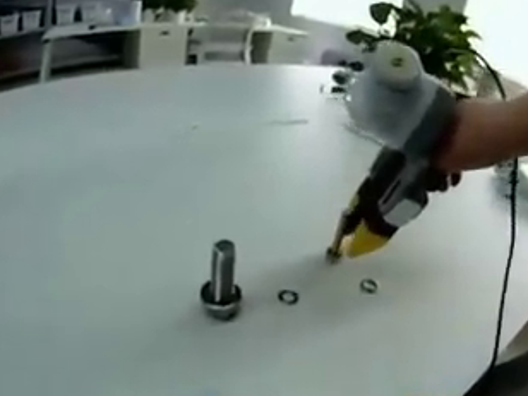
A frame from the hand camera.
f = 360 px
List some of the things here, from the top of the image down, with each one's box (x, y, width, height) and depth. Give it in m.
1. white desk: [39, 21, 268, 61]; 2.446 m
2. white chair: [190, 22, 64, 41]; 2.810 m

